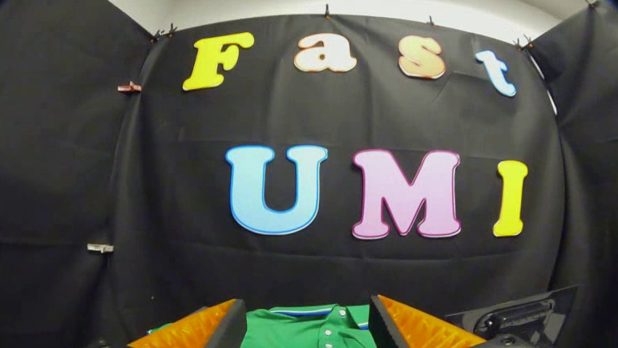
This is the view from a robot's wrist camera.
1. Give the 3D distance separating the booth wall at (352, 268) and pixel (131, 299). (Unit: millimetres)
Somewhere around 879 millimetres.
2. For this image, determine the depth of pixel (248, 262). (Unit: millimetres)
Roughly 787 millimetres.
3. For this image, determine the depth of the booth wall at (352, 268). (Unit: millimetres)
The depth is 754 millimetres.
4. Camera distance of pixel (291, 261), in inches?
30.6 inches from the camera.
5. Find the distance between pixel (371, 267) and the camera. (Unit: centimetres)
I'd estimate 74.9 centimetres.
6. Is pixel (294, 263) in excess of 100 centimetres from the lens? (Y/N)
N
